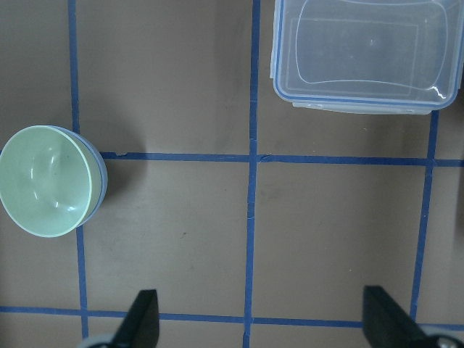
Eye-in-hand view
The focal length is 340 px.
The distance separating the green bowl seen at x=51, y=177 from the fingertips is 41.3 centimetres.
